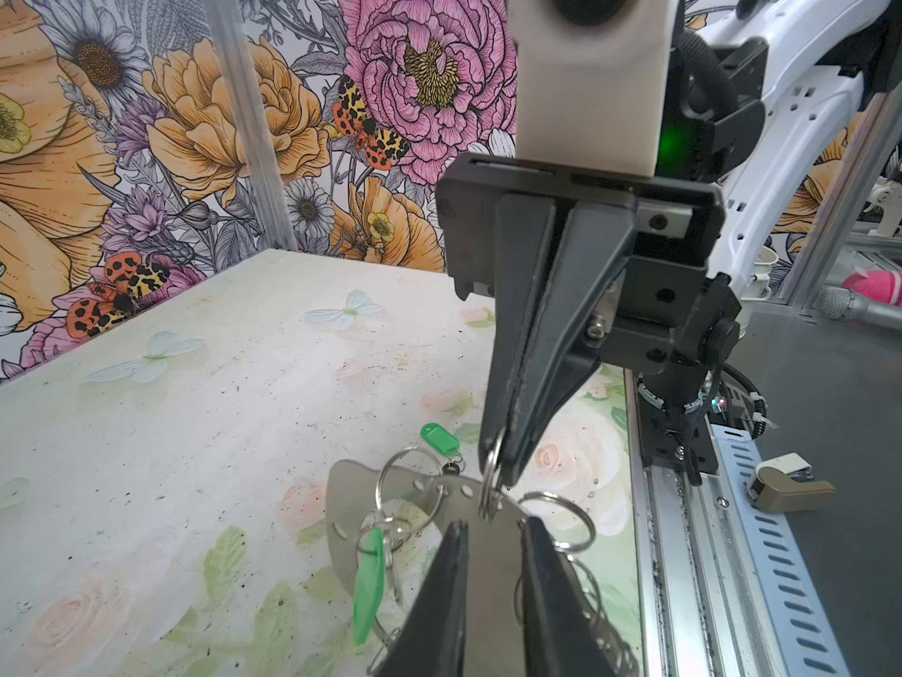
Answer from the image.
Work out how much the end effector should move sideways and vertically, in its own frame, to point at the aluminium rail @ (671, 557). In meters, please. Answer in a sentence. Aligning the claw with the aluminium rail @ (671, 557) in the end effector's frame takes 0.141 meters right and 0.208 meters down.
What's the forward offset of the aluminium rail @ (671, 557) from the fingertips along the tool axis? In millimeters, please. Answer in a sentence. The axial distance from the jaws to the aluminium rail @ (671, 557) is 134 millimeters.
